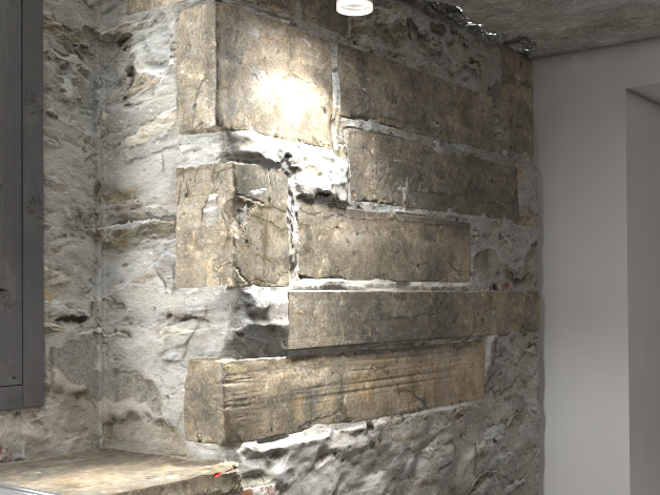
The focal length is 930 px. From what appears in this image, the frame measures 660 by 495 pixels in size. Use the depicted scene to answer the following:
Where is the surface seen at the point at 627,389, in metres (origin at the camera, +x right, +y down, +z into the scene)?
(0.88, 0.42, 2.70)

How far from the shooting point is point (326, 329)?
6.75 ft

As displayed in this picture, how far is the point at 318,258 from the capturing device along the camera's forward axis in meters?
2.07

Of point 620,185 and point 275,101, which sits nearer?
point 275,101

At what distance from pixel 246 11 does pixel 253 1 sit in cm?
4

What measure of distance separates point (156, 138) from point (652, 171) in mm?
1650

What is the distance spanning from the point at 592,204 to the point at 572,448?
29.6 inches

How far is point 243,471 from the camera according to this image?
6.08 ft

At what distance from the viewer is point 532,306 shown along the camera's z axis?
2.80 meters

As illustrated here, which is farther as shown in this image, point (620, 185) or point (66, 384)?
point (620, 185)

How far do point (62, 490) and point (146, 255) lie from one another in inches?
21.2

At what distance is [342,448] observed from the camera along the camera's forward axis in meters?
2.09

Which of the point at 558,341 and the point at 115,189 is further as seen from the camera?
the point at 558,341

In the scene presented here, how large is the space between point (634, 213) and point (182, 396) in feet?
5.05

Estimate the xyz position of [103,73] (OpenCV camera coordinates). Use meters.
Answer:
(-0.49, -0.38, 2.09)

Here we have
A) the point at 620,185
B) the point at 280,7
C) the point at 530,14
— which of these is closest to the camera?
the point at 280,7

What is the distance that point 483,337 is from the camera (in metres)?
2.60

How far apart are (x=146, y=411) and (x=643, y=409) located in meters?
1.57

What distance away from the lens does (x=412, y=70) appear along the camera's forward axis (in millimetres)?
2379

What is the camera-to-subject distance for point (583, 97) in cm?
283

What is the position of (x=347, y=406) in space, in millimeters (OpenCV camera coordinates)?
(40, 363, 2121)

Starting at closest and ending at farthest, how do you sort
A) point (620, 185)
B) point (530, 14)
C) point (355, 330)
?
point (355, 330), point (530, 14), point (620, 185)

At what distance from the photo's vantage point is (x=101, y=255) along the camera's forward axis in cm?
207
